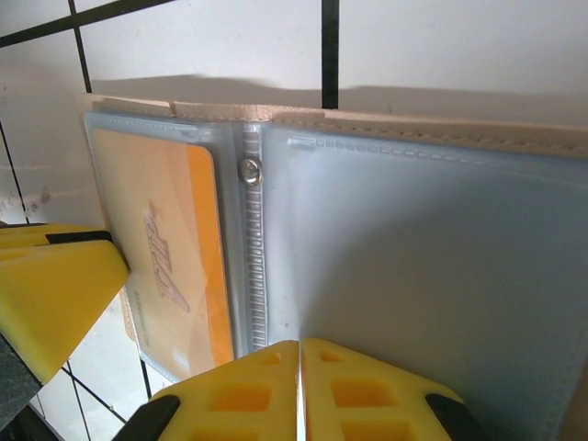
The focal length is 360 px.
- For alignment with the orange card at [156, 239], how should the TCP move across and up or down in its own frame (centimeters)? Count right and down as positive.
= [-4.3, -2.1]
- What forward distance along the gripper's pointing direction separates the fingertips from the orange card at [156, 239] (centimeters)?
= 2.6
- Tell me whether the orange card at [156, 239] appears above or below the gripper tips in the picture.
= above
